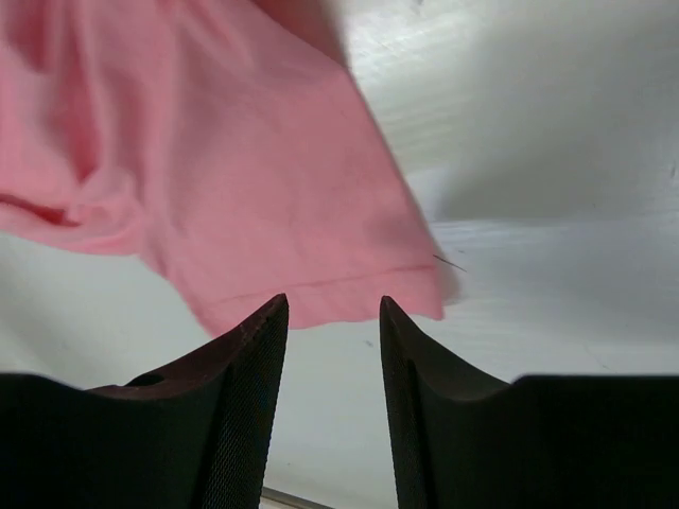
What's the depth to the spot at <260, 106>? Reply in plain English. Somewhere near 16.9 centimeters.
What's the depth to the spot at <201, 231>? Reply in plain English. Somewhere near 22.9 centimeters.
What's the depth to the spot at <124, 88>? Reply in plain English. Somewhere near 19.6 centimeters.
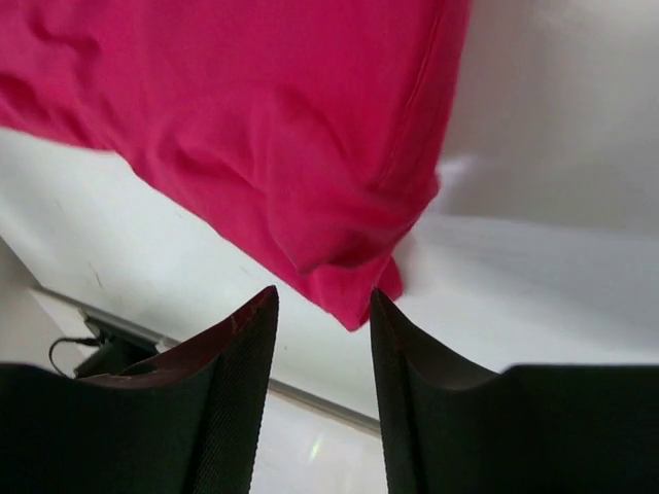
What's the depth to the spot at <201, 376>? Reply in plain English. Somewhere near 7.2 centimeters.
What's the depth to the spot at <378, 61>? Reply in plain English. Somewhere near 12.8 centimeters.
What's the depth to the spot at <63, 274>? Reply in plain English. Somewhere near 52.8 centimeters.
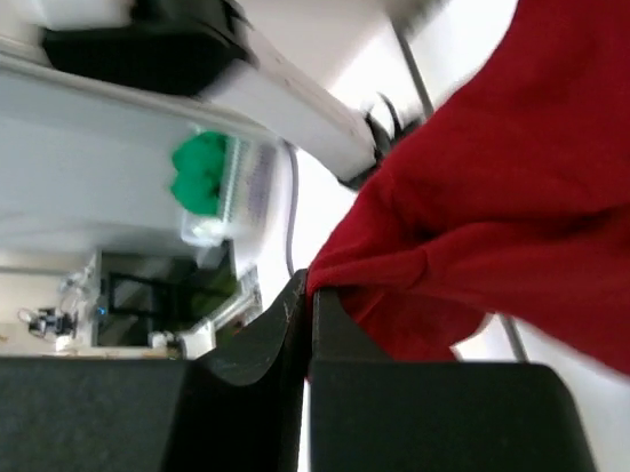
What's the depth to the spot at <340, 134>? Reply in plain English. Somewhere near 45.2 centimeters.
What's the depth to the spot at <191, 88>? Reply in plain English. Somewhere near 33.9 centimeters.
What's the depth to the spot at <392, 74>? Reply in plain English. Somewhere near 67.4 centimeters.
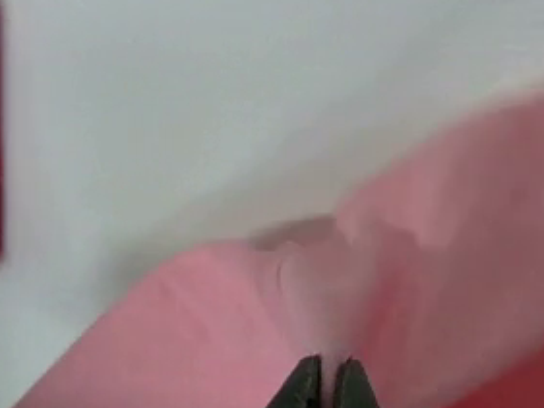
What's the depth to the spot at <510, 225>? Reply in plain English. Somewhere near 27.4 centimeters.
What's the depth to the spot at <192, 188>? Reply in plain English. Somewhere near 44.2 centimeters.
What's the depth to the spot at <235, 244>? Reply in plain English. Somewhere near 41.1 centimeters.
